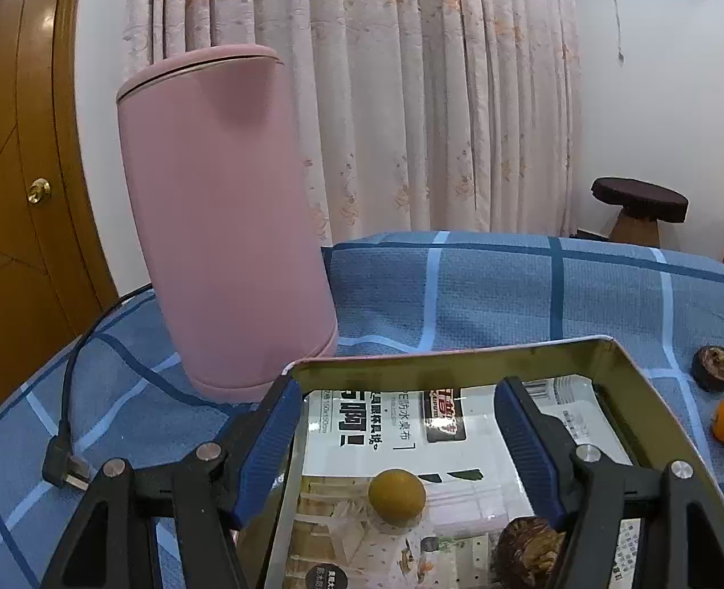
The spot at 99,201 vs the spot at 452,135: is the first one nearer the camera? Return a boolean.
true

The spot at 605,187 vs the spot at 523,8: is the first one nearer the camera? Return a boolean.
false

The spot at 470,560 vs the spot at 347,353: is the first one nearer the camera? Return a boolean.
true

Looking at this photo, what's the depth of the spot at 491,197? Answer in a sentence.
The range from the camera to the spot at 491,197 is 1456 mm.

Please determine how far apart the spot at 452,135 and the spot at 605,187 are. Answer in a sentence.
The distance from the spot at 452,135 to the spot at 605,187 is 1049 mm.

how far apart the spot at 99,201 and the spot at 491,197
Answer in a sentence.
Measured in 3D, the distance from the spot at 99,201 to the spot at 491,197 is 1481 mm.

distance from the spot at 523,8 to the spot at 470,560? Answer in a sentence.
A string stretched from the spot at 523,8 to the spot at 470,560 would measure 2031 mm.

